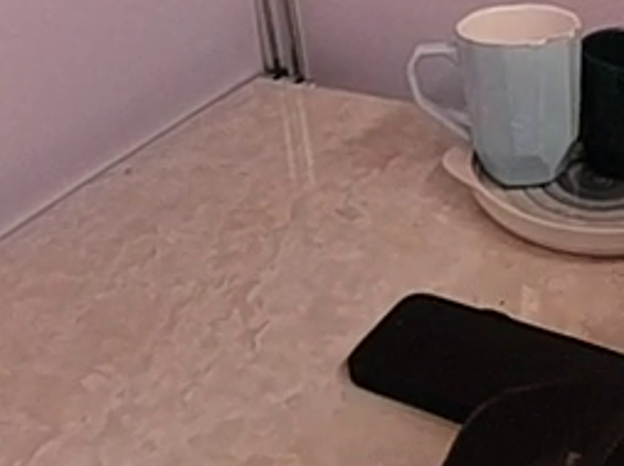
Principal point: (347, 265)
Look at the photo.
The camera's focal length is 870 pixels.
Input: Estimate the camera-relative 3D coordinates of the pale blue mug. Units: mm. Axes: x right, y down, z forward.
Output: (102, -132, 525)
